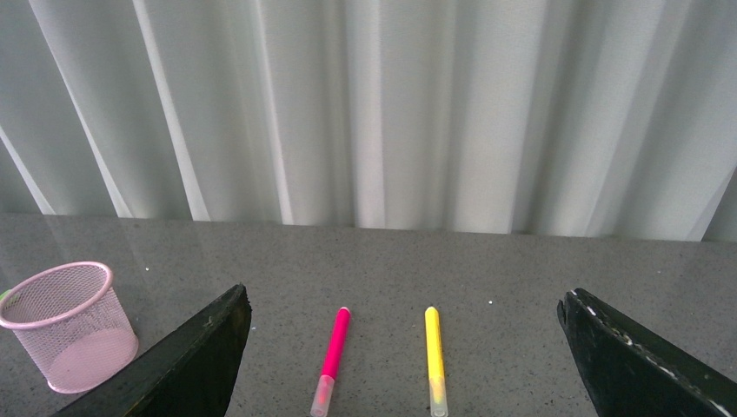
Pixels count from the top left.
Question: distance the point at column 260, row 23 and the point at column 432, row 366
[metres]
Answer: about 0.461 metres

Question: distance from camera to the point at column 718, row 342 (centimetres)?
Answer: about 42.6 centimetres

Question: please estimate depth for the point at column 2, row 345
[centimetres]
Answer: about 43.4 centimetres

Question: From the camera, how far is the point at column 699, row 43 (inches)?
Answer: about 19.6 inches

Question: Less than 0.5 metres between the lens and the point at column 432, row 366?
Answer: yep

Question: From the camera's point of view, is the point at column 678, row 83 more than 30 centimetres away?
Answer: yep

